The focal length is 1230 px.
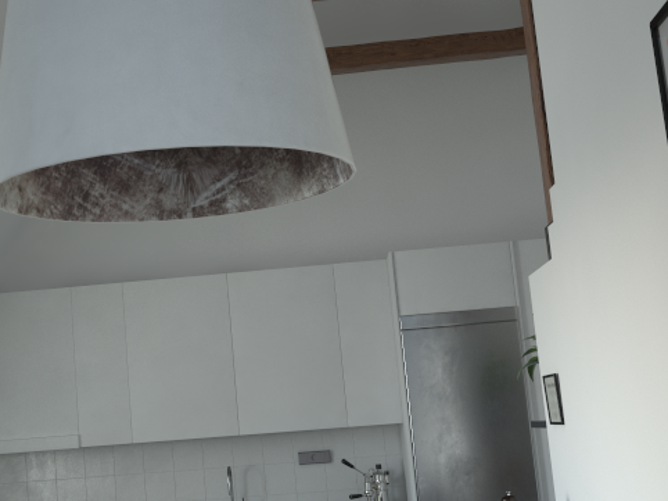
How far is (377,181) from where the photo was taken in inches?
294

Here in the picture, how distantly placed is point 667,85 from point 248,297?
173 inches

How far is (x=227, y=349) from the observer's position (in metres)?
6.87

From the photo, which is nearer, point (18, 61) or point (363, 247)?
point (18, 61)

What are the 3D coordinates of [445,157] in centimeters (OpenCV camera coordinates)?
(66, -56, 749)

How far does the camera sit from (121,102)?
199 centimetres

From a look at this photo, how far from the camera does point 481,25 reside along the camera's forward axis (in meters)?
7.60

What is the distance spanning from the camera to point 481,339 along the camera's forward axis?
21.5 feet

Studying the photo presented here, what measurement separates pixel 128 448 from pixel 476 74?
307 cm

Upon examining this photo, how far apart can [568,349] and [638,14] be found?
1.56 meters

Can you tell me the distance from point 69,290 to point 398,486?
86.8 inches

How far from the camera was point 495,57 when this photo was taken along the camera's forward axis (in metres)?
7.23

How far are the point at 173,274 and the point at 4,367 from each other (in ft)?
3.84

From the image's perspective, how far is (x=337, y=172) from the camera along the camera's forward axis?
7.96ft

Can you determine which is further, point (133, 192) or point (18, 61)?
point (133, 192)

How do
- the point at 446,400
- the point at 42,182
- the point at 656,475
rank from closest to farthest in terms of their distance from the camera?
the point at 42,182, the point at 656,475, the point at 446,400

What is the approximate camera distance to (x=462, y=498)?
645cm

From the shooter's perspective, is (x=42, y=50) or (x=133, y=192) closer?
(x=42, y=50)

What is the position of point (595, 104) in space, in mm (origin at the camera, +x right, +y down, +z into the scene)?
(727, -410, 3542)

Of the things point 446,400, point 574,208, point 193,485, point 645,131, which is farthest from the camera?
point 193,485

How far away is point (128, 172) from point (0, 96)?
1.58 ft

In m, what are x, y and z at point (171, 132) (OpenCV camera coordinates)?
(-0.26, -0.19, 1.97)

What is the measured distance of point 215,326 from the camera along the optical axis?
6.89 meters
